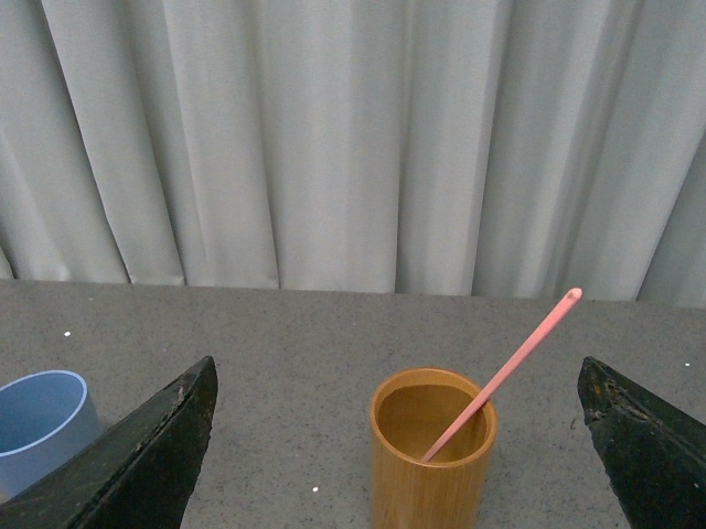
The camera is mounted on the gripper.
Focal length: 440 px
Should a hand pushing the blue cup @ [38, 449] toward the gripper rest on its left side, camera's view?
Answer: yes
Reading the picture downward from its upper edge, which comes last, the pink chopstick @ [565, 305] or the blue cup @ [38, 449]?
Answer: the blue cup
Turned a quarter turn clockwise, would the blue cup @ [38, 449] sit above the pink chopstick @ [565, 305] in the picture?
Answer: yes
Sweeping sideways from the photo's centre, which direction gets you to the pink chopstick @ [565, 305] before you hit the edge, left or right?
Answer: right
